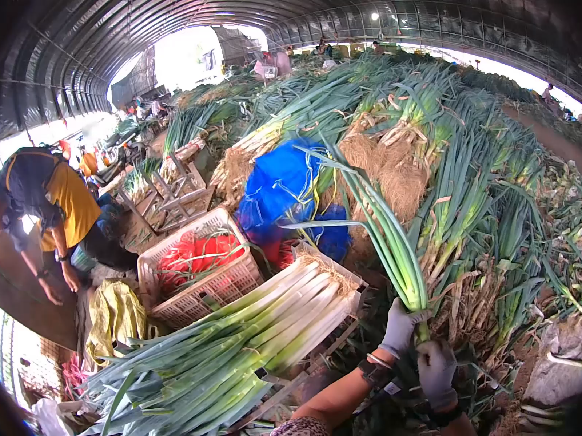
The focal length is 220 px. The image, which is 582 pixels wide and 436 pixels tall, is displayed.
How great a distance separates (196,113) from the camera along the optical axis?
2193 mm

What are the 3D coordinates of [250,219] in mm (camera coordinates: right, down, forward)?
(-209, 6, 1152)

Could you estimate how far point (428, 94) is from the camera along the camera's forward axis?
38.31 inches

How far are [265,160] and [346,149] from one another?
1.549 ft

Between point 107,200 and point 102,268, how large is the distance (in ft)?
2.90

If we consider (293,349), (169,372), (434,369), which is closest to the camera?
(434,369)

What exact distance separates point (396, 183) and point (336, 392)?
0.88 meters

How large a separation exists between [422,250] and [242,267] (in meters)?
0.76

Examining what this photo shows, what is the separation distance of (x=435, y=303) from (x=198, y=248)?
104.8 centimetres

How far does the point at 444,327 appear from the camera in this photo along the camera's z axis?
0.61m

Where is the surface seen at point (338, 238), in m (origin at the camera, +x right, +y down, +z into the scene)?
(0.240, 0.103, 1.125)

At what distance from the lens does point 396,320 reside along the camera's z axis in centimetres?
36.3

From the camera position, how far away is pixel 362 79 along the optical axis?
168.5 cm

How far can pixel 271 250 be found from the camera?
3.679 feet

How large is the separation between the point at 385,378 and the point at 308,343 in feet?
0.97

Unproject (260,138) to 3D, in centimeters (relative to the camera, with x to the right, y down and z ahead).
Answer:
(-19.0, -48.0, 129.1)

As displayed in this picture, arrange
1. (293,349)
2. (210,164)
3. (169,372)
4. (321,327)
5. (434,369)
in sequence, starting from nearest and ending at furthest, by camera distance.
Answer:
(434,369), (169,372), (293,349), (321,327), (210,164)

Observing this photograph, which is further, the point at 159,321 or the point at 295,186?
the point at 295,186

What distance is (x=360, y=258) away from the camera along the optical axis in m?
1.03

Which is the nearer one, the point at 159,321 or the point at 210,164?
the point at 159,321

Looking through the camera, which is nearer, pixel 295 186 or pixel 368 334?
pixel 368 334

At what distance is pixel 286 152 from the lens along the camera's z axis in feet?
3.74

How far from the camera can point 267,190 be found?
115.5 cm
